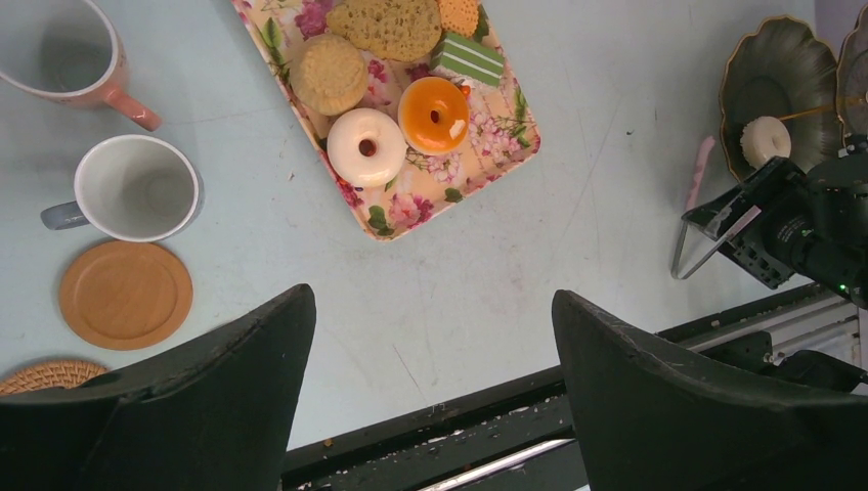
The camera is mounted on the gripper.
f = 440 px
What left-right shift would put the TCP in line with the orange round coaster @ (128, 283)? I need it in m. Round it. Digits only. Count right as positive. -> -0.24
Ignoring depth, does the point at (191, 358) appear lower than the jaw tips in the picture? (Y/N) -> Y
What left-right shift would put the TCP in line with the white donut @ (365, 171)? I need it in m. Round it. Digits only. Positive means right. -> -0.06
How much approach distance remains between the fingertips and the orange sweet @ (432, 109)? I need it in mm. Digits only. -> 268
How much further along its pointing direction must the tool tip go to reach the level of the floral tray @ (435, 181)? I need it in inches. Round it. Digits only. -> 10
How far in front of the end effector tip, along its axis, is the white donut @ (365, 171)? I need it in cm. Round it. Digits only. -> 21
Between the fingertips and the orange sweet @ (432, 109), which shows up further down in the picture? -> the fingertips
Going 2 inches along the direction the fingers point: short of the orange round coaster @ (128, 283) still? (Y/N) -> Y
